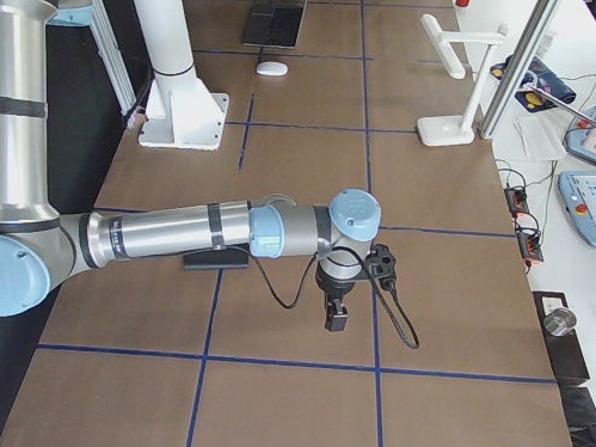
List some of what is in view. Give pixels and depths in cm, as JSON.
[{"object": "white computer mouse", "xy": [271, 68], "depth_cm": 163.1}, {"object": "metal cup", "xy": [559, 322], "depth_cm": 108.4}, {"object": "black box", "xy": [565, 353], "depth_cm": 106.8}, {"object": "dark blue patterned pouch", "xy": [535, 75], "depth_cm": 176.2}, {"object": "white folded cloth", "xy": [536, 138], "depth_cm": 158.3}, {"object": "orange connector block", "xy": [527, 233], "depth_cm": 129.8}]
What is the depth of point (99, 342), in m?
1.04
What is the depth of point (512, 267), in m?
1.16
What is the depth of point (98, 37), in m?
1.23
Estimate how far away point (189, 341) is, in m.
1.05
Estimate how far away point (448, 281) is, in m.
1.14
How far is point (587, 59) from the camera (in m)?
1.88
